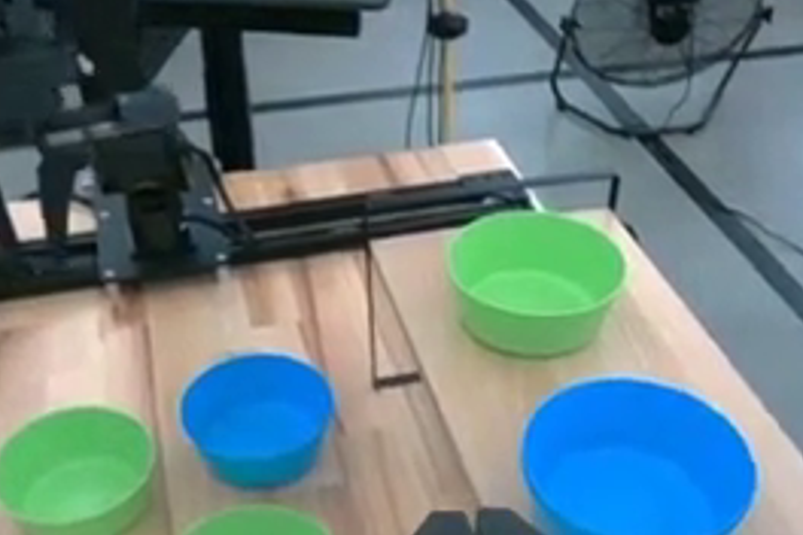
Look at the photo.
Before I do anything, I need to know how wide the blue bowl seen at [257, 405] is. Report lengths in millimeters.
116mm

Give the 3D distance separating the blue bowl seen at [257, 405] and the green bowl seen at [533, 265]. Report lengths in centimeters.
26.5cm

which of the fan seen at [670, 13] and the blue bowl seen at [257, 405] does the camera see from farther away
the fan

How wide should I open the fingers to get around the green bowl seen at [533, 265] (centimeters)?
11.3cm

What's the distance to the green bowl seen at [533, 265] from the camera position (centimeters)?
69.8cm

